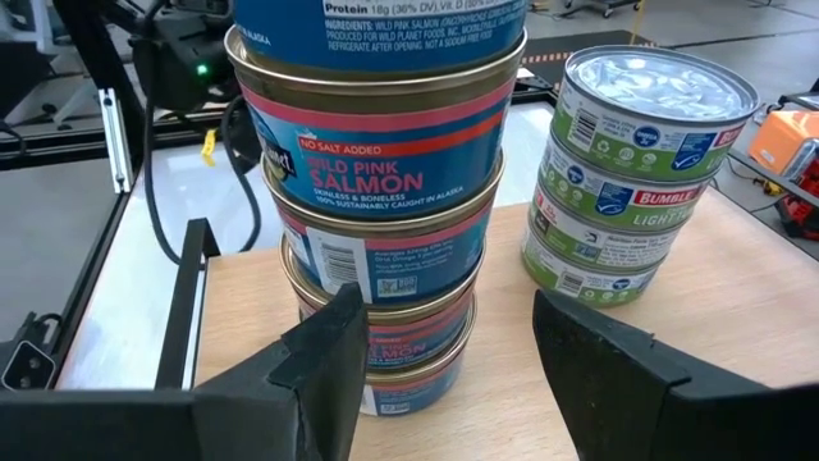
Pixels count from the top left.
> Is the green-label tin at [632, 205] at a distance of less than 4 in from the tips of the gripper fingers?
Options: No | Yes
No
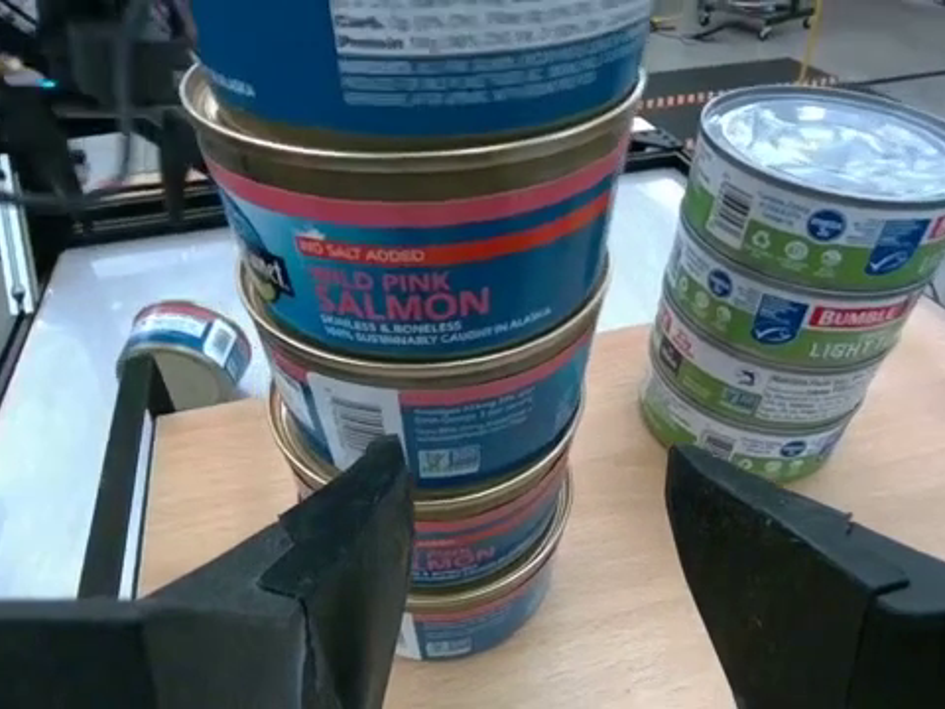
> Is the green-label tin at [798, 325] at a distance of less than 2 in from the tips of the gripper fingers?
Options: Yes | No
No
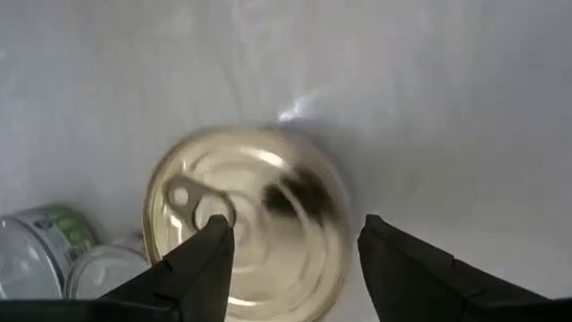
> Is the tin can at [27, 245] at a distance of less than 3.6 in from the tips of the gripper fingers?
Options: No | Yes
No
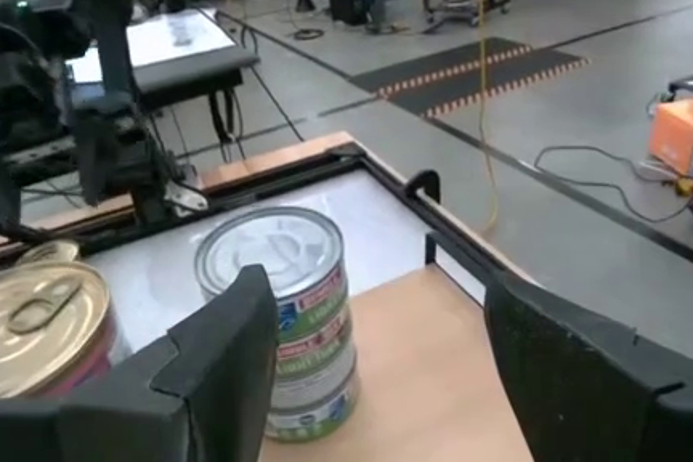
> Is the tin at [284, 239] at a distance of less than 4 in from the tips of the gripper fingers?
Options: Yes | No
No
